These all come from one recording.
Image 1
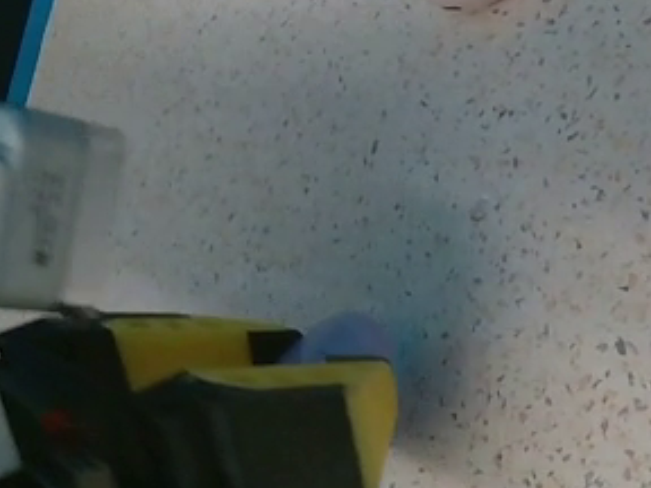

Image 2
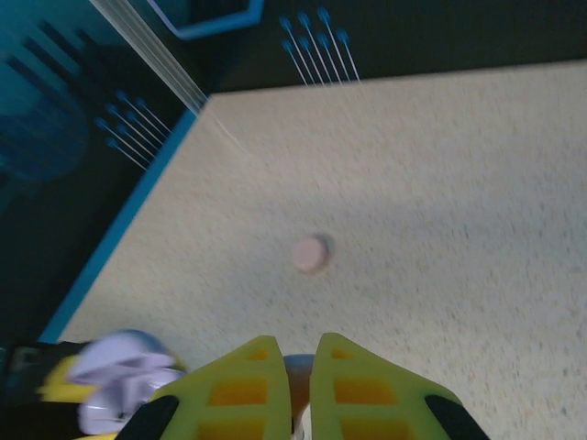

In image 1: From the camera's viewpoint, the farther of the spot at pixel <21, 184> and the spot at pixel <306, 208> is the spot at pixel <306, 208>.
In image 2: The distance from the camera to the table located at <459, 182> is 440 mm.
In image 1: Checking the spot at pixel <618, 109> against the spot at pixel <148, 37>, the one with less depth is the spot at pixel <618, 109>.
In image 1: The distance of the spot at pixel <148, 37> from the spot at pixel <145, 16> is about 16 mm.
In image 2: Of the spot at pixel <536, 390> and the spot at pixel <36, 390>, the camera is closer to the spot at pixel <36, 390>.
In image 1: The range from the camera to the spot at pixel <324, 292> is 338 mm.
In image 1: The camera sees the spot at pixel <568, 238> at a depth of 251 mm.
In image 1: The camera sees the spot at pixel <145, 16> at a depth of 524 mm.
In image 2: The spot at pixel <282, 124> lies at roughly 661 mm from the camera.
